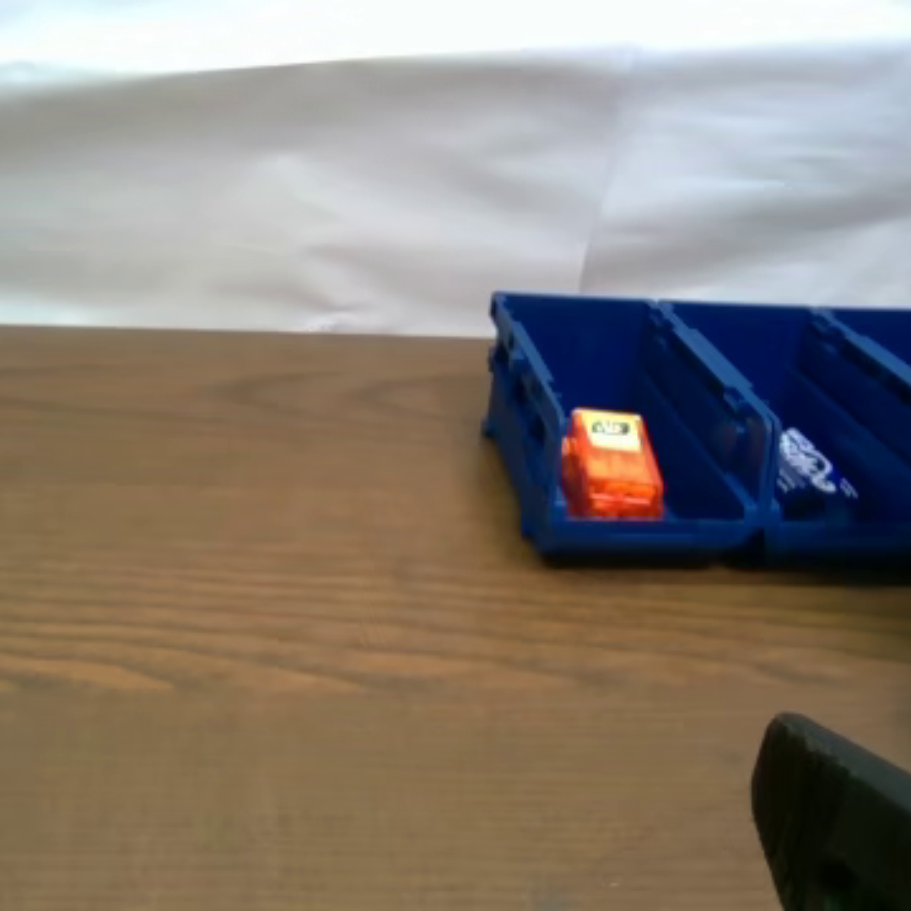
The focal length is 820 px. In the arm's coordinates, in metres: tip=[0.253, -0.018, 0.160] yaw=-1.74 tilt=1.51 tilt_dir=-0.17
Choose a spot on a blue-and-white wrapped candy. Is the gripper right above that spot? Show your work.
Blue-and-white wrapped candy: at (808, 466)
Spot straight below the gripper: below the picture
Error right in the picture ≈ 0.230 m
Error up in the picture ≈ 0.311 m
Picture right, in the arm's axes = (cos(yaw), sin(yaw)) = (cos(-1.74), sin(-1.74)) = (-0.168, -0.986)
Picture up, in the arm's axes = (-sin(yaw), cos(yaw)) = (0.986, -0.168)
Move = error right × picture right + error up × picture up = 0.230 × (-0.168, -0.986) + 0.311 × (0.986, -0.168) = (0.268, -0.279) m
New position = tip + move = (0.253, -0.018) + (0.268, -0.279) = (0.521, -0.297) m
Distance to move = √(0.268² + (-0.279)²) = 0.387 m
Lined up (within 0.02 m)? 0.387 ≥ 0.02, so no
